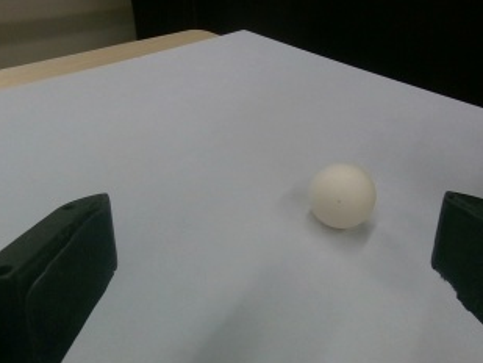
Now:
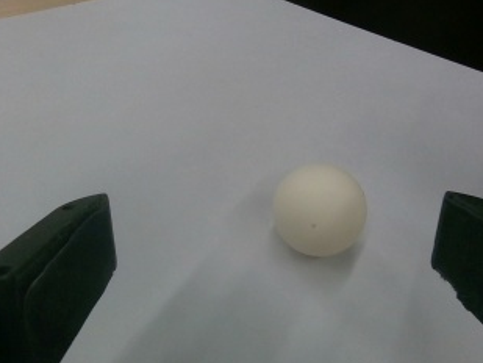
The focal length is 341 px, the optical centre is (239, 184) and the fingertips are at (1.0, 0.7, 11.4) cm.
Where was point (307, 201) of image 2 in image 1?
[335, 185]
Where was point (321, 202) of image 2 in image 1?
[344, 185]
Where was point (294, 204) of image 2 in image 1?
[325, 187]
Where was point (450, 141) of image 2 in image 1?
[445, 155]
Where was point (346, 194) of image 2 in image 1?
[363, 182]
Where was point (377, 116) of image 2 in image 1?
[385, 136]
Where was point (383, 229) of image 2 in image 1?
[391, 215]
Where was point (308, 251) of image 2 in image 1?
[334, 223]
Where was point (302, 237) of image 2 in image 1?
[330, 211]
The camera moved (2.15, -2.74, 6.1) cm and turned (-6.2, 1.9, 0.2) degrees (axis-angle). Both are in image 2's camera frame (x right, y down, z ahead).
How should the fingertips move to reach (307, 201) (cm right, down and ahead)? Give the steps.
Same point in image 1: (335, 185)
Lens distortion: small
Without the rotation = (335, 185) rotated by (6.2, -1.9, -0.2) degrees = (323, 148)
Parallax in y = 148 − 201 = -53 px
Pixels from centre = 148 − 184 = -36 px
Depth = (focal length × move down − pixels from centre × move ahead) / parallax = (341 × (-2.74) − (-36) × 6.1) / (-53) = (-934.34 − (-219.6)) / (-53) = -714.74 / (-53) = 13.5 cm
Right of the camera = (x − centre x) × depth / focal length = (307 − 239) × 13.5 / 341 = 2.7 cm
Down from the camera = (y − centre y) × depth / focal length = (201 − 184) × 13.5 / 341 = 0.7 cm
From the fingertips = (right, down, depth) − fingertips = (2.7, 0.7, 13.5) − (1.0, 0.7, 11.4) = (1.7, 0.0, 2.1) cm
Between the fingers? no
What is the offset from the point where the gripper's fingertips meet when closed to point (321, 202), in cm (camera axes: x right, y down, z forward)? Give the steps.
Same point in image 1: (344, 185)
Lens distortion: small
Without the rotation = (344, 185) rotated by (6.2, -1.9, -0.2) degrees = (332, 148)
Parallax in y = 148 − 202 = -54 px
Pixels from centre = 148 − 184 = -36 px
Depth = (focal length × move down − pixels from centre × move ahead) / parallax = (341 × (-2.74) − (-36) × 6.1) / (-54) = (-934.34 − (-219.6)) / (-54) = -714.74 / (-54) = 13.2 cm
Right of the camera = (x − centre x) × depth / focal length = (321 − 239) × 13.2 / 341 = 3.2 cm
Down from the camera = (y − centre y) × depth / focal length = (202 − 184) × 13.2 / 341 = 0.7 cm
From the fingertips = (right, down, depth) − fingertips = (3.2, 0.7, 13.2) − (1.0, 0.7, 11.4) = (2.2, 0.0, 1.8) cm
Between the fingers? no
